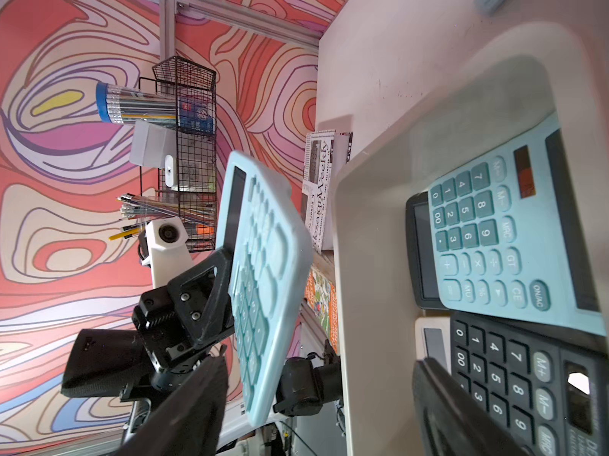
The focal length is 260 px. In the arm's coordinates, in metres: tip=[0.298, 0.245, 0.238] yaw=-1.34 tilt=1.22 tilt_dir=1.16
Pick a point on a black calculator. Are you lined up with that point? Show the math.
Black calculator: at (541, 383)
Where the gripper would land if lowered vertically: (564, 330)
Offset right in the picture ≈ -0.013 m
Offset up in the picture ≈ -0.035 m
Picture right, in the arm's axes = (cos(yaw), sin(yaw)) = (cos(-1.34), sin(-1.34)) = (0.229, -0.973)
Picture up, in the arm's axes = (-sin(yaw), cos(yaw)) = (0.973, 0.229)
Move = offset right × picture right + offset up × picture up = -0.013 × (0.229, -0.973) + (-0.035) × (0.973, 0.229) = (-0.037, 0.005) m
New position = tip + move = (0.298, 0.245) + (-0.037, 0.005) = (0.261, 0.250) m
Length of the move = √((-0.037)² + 0.005²) = 0.037 m
Lined up (within 0.02 m)? 0.037 ≥ 0.02, so no
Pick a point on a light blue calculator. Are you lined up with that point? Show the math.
Light blue calculator: at (510, 257)
Where the gripper would land if lowered vertically: (564, 330)
Offset right in the picture ≈ -0.023 m
Offset up in the picture ≈ 0.043 m
Picture right, in the arm's axes = (cos(yaw), sin(yaw)) = (cos(-1.34), sin(-1.34)) = (0.229, -0.973)
Picture up, in the arm's axes = (-sin(yaw), cos(yaw)) = (0.973, 0.229)
Move = offset right × picture right + offset up × picture up = -0.023 × (0.229, -0.973) + 0.043 × (0.973, 0.229) = (0.037, 0.032) m
New position = tip + move = (0.298, 0.245) + (0.037, 0.032) = (0.335, 0.277) m
Length of the move = √(0.037² + 0.032²) = 0.049 m
Lined up (within 0.02 m)? 0.049 ≥ 0.02, so no
